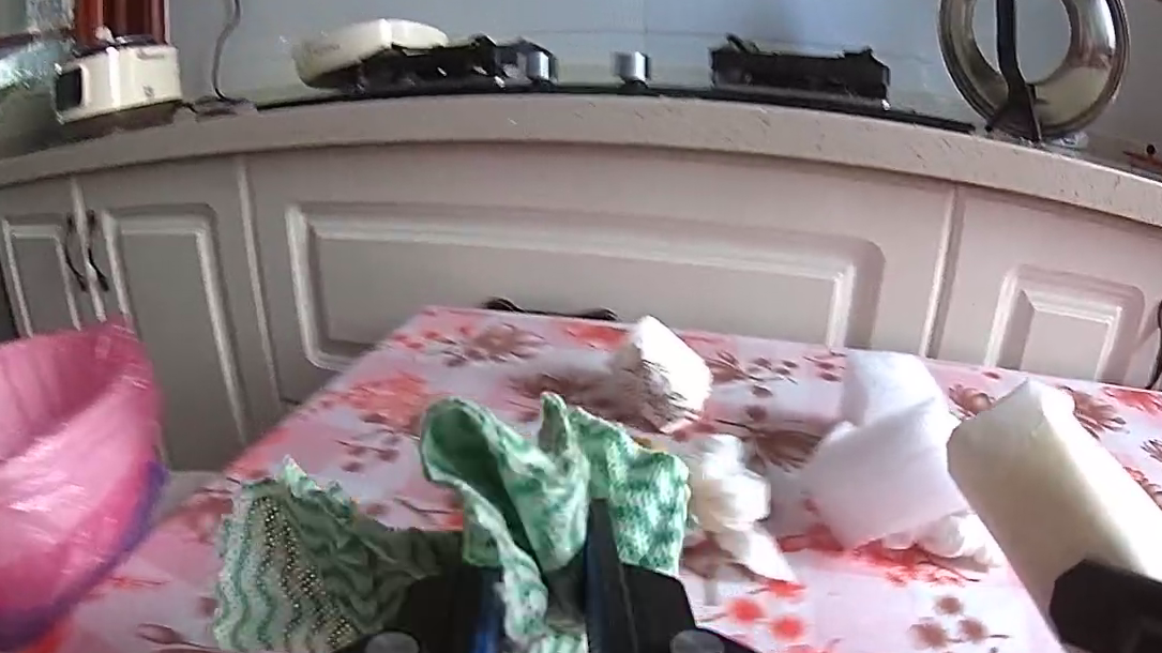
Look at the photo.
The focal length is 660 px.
Is the breadth of the white tissue near x=652, y=369 smaller than 33 mm? Reply YES or NO. -> NO
Depth reading at the white tissue near x=652, y=369? -> 422 mm
